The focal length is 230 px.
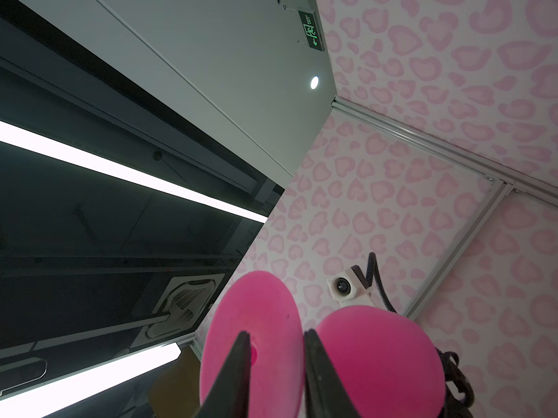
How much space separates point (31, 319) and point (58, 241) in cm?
64.8

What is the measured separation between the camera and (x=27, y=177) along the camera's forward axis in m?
1.75

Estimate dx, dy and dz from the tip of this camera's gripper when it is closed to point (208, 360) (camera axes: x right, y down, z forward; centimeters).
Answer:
(-2.6, 0.8, 0.3)

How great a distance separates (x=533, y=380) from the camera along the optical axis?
56.5cm

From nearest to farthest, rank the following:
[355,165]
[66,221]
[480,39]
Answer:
[480,39]
[355,165]
[66,221]

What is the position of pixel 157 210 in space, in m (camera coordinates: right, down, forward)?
(-1.453, 0.015, 2.754)

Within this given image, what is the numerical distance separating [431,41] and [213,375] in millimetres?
628

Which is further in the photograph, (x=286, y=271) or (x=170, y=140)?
(x=170, y=140)

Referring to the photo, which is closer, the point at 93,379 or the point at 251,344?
the point at 251,344

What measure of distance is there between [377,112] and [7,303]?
9.449 feet

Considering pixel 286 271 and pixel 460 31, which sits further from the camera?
pixel 286 271

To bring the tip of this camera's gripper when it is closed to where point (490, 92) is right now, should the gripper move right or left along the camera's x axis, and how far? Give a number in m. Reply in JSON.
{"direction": "right", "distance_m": 0.428}

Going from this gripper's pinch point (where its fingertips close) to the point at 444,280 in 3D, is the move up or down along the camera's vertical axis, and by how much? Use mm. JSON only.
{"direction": "down", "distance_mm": 138}

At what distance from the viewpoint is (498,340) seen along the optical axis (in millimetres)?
603

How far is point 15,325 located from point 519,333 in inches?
125.43

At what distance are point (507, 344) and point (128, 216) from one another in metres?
2.96

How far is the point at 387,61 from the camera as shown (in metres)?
0.59

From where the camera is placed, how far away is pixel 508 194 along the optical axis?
0.64 meters

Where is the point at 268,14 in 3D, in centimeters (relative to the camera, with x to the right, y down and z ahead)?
(-8.3, -132.6, 171.0)

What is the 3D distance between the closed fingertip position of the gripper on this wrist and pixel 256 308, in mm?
14

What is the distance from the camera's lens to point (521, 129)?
0.51 metres

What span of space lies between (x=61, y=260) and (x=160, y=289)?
946mm

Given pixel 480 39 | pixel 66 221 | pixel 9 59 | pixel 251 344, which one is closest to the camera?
pixel 251 344

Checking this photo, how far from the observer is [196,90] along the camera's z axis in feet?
5.30

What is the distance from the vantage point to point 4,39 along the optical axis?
1192 millimetres

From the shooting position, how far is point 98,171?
4.559 feet

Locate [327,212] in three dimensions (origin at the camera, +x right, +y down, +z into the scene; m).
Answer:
(0.174, 0.013, 0.842)
